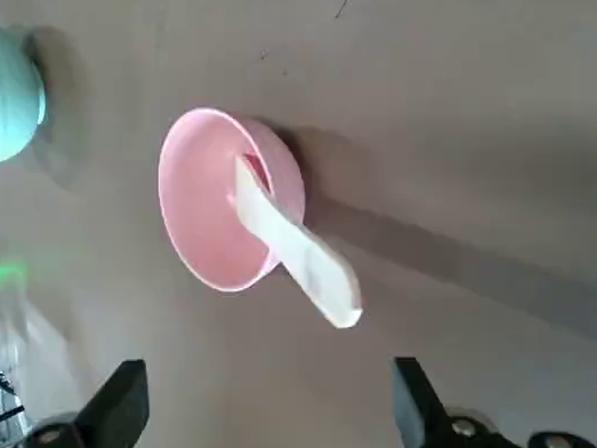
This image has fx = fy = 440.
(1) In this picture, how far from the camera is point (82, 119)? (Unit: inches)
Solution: Approximately 20.3 in.
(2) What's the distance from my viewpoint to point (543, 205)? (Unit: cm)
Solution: It's 21.0 cm away.
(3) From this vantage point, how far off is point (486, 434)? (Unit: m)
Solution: About 0.096 m from the camera.
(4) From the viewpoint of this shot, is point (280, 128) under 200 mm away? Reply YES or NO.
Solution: NO
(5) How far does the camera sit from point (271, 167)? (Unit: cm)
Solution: It's 25.0 cm away.
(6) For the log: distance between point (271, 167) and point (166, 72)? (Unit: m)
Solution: I'd say 0.199 m.
